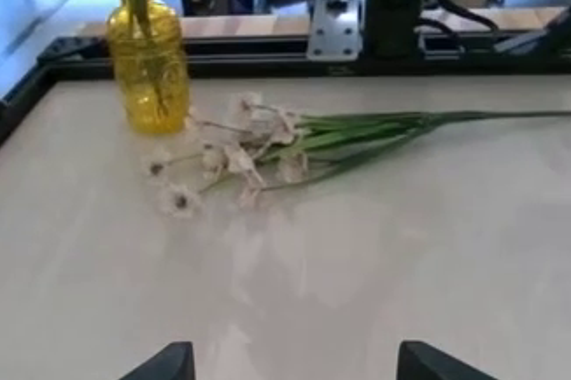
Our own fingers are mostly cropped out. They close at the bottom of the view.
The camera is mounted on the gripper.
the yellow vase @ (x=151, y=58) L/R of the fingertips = left
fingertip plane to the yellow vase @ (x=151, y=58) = 0.41 m
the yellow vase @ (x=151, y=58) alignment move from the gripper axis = 0.09 m to the left and 0.06 m up
